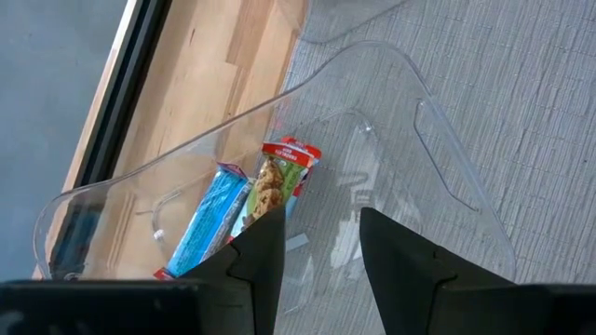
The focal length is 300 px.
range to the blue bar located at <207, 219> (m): 0.253
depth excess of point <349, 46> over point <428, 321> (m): 0.217
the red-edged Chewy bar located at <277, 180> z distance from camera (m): 0.244
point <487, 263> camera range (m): 0.265
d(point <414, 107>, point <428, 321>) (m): 0.242
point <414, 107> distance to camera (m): 0.274
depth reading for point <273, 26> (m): 0.285
